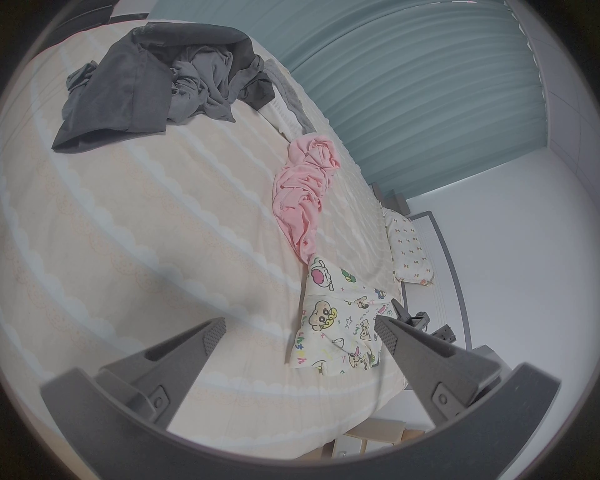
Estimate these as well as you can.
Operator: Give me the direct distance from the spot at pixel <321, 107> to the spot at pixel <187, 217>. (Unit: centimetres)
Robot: 138.4
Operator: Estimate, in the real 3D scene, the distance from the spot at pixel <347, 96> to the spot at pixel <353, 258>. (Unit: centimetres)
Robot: 125.5
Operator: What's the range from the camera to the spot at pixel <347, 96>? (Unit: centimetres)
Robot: 94.7
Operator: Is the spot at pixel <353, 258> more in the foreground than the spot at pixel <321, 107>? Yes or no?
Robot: Yes.
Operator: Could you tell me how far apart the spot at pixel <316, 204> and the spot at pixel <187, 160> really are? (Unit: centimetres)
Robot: 24.1
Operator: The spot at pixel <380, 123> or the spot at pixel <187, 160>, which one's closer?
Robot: spot at pixel <187, 160>
